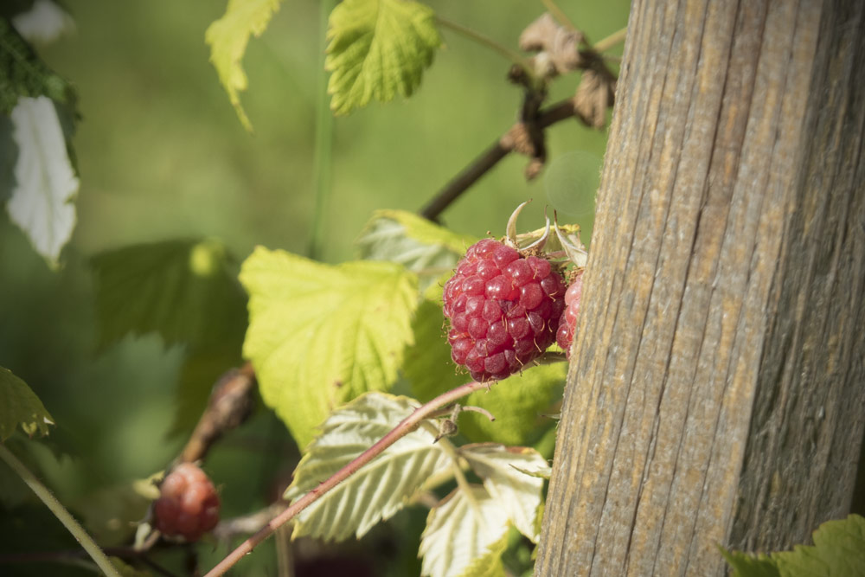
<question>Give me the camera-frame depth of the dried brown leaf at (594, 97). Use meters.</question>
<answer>0.211 m.</answer>
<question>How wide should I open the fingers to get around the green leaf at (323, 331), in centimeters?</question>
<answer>3.4 cm, roughly.</answer>
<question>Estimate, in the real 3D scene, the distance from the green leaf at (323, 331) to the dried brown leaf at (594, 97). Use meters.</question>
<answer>approx 0.074 m</answer>
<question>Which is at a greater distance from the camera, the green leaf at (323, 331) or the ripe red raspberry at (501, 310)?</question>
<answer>My answer is the green leaf.</answer>
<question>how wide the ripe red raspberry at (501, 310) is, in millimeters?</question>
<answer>Just about 19 mm.</answer>
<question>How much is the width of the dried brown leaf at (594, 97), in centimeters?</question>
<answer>I'd put it at 0.8 cm.</answer>
